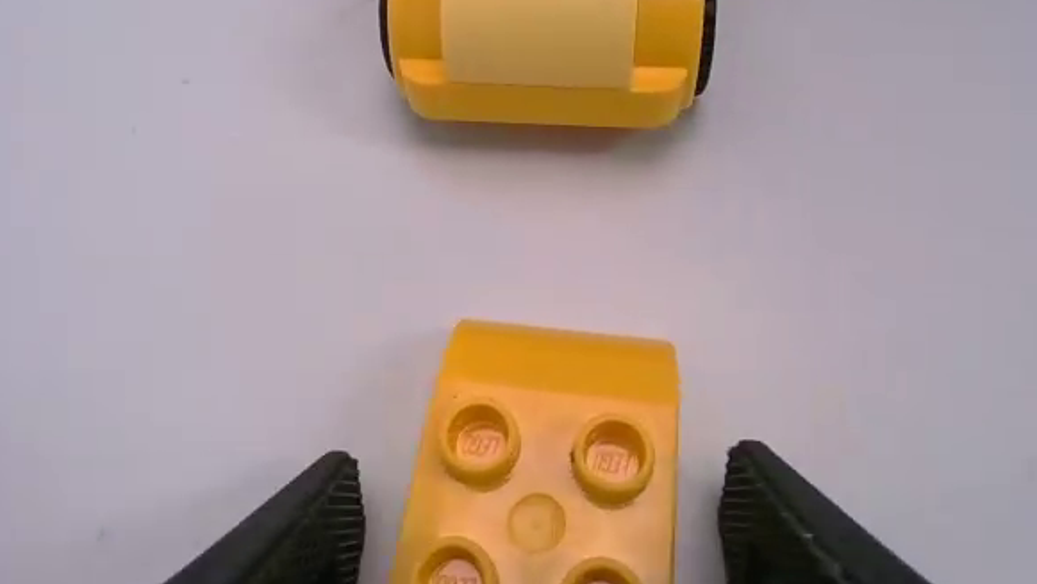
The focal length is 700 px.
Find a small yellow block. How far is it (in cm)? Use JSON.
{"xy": [534, 522], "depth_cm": 7.9}
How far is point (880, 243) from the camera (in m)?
0.124
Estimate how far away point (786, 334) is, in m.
0.115
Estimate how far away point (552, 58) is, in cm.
11.5
